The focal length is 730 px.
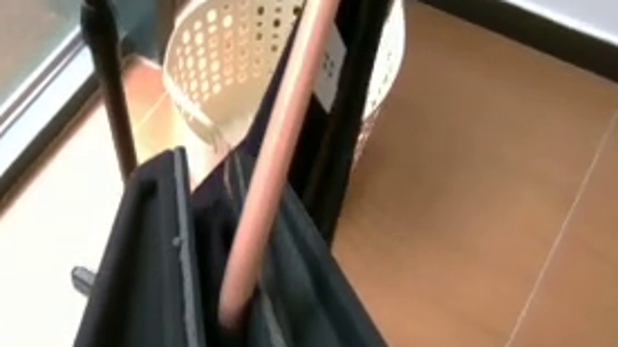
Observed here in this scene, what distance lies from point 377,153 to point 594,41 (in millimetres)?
524

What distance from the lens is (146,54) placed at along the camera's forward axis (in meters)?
1.642

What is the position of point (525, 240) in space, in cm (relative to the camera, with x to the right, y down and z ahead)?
(39.7, 12.9, 149.6)

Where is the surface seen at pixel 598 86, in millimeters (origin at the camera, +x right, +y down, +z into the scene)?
(605, -187, 1738)

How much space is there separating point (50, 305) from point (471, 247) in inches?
32.06

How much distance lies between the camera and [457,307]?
140.3 centimetres

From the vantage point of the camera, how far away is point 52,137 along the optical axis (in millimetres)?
1498

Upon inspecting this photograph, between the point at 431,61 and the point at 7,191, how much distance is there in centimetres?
98.8

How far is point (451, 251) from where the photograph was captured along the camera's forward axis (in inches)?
57.86

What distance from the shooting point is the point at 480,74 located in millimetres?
1737

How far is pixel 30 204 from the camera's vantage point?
141.7cm

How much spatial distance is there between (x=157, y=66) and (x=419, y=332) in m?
0.816

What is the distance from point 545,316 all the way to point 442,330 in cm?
18.5

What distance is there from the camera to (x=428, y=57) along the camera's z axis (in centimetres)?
175.7

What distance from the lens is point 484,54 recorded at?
1.773 metres

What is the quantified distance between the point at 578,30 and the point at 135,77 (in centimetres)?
96.7

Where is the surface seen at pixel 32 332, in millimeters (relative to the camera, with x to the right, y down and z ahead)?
(-514, 295, 1268)

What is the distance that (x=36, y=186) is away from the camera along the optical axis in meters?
1.442
